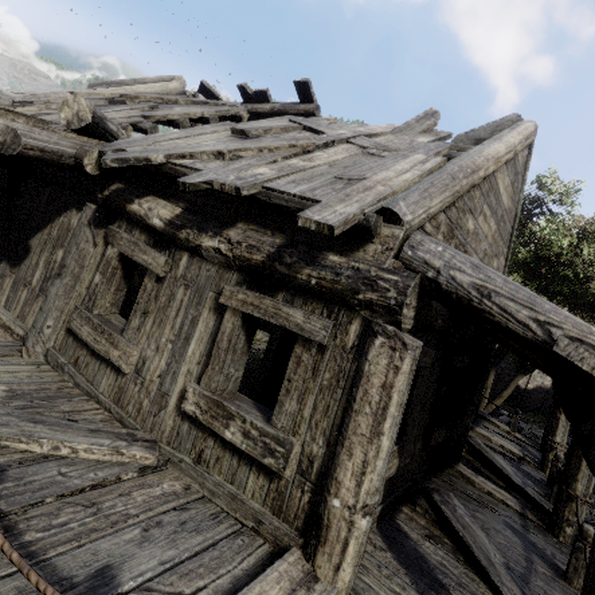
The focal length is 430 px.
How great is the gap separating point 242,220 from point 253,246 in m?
0.44

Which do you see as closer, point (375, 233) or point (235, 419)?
point (375, 233)

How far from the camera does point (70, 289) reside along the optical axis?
19.8 feet

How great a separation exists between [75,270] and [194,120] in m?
4.38

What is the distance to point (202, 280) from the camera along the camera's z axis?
4949mm

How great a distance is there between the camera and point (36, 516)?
3.38 meters

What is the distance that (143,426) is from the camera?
4.93 m

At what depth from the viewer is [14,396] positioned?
485cm

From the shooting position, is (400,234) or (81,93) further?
(81,93)

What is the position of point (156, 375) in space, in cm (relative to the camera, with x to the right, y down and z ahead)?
(-162, 89, 501)

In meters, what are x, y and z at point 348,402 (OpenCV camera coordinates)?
(0.45, 0.90, 3.77)

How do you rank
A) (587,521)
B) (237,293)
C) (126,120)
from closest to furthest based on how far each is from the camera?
(237,293), (126,120), (587,521)

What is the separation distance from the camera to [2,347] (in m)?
5.85

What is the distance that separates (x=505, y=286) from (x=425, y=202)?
1.24 meters

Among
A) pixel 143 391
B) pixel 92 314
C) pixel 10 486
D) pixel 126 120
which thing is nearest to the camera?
pixel 10 486

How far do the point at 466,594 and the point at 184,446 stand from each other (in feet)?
10.7

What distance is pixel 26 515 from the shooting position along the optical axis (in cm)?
336

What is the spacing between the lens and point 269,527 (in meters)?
3.98

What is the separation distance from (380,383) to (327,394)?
573 millimetres

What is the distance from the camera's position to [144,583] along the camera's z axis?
3.13 metres

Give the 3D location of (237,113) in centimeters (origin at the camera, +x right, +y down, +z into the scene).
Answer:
(-126, -386, 886)

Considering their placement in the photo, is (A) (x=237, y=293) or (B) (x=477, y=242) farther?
(B) (x=477, y=242)

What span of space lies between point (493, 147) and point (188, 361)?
4901 millimetres
